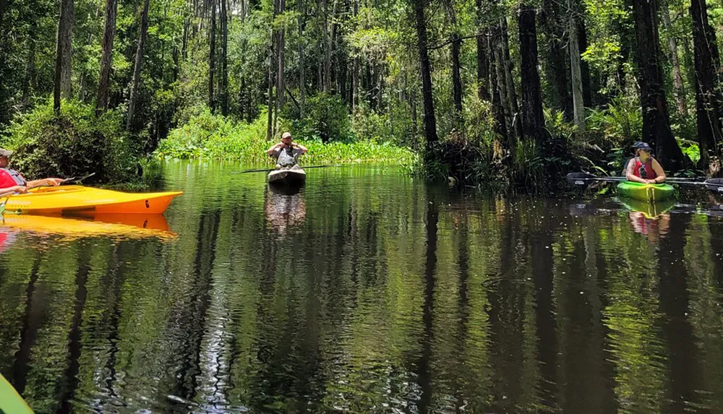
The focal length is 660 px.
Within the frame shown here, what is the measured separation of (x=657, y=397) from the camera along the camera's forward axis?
362 cm

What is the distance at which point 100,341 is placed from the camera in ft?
14.9

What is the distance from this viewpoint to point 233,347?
14.6ft

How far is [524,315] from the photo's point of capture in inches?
208

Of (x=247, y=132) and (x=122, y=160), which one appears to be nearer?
(x=122, y=160)

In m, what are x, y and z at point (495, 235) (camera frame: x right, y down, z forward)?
(1.91, 0.41, 9.38)

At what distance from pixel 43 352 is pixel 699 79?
635 inches

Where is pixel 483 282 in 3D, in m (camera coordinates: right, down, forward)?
(1.20, 0.74, 6.48)

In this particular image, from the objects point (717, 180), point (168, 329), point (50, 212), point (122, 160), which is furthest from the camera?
point (122, 160)

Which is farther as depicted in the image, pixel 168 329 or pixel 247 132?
pixel 247 132

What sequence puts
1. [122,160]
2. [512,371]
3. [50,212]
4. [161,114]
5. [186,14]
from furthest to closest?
[186,14]
[161,114]
[122,160]
[50,212]
[512,371]

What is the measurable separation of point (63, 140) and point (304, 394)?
13357 millimetres

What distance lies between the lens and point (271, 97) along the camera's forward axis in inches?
1435

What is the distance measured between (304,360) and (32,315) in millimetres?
2376

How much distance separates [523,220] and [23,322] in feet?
25.9

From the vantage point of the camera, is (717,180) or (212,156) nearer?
(717,180)

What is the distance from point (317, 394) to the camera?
144 inches

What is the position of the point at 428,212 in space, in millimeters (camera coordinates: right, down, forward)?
(1234, 107, 12125)

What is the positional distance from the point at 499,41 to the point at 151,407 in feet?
53.8

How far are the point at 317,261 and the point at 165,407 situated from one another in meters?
4.09

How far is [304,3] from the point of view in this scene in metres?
43.8

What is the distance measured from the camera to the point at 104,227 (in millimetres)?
9859

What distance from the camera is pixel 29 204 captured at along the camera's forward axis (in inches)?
424
